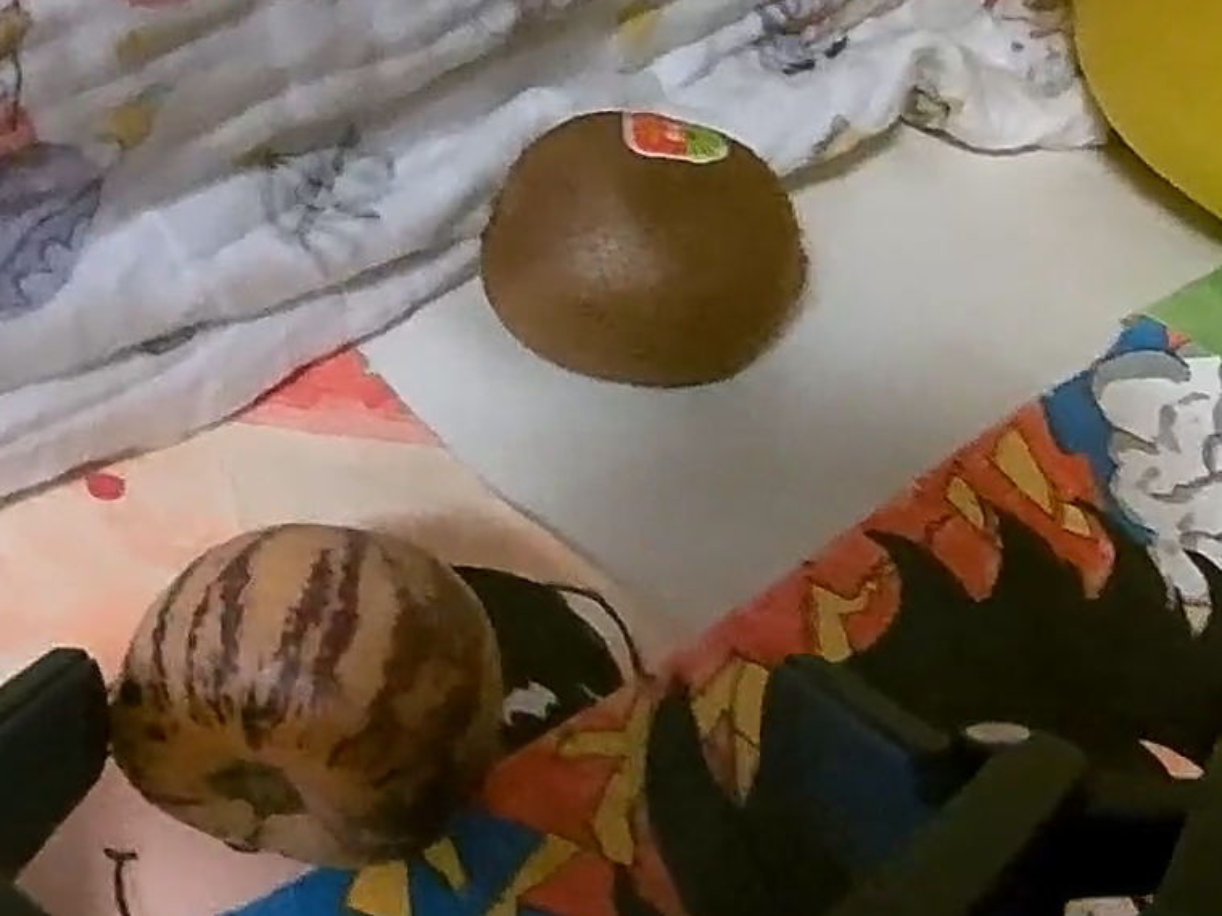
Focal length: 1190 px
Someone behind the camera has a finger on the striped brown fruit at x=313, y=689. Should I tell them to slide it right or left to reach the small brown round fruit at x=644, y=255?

right

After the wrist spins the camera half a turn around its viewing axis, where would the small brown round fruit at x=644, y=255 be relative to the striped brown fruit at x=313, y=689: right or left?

left

